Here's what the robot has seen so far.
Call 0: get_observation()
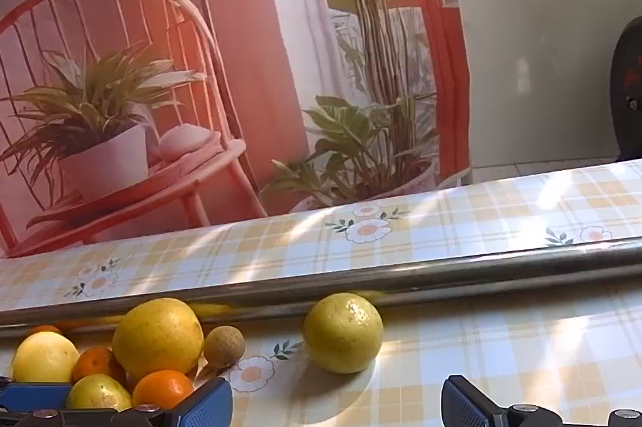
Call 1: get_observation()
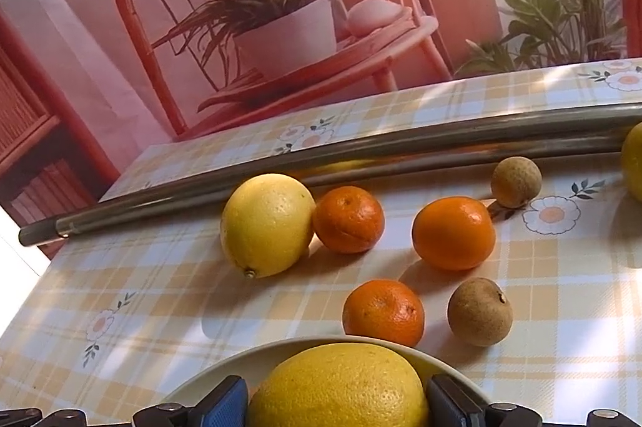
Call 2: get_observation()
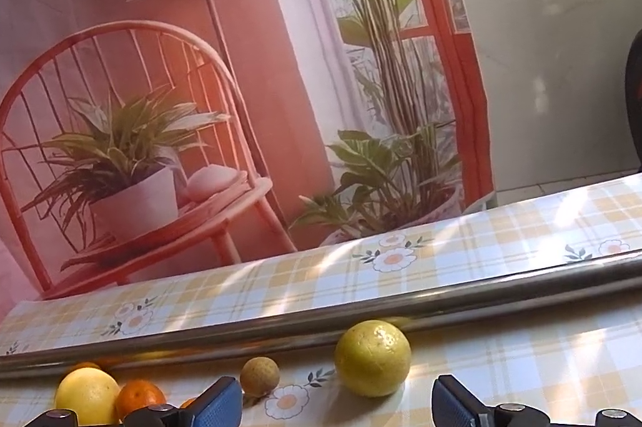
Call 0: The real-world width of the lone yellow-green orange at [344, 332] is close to 47 millimetres.
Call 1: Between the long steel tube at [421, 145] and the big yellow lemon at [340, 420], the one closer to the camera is the big yellow lemon.
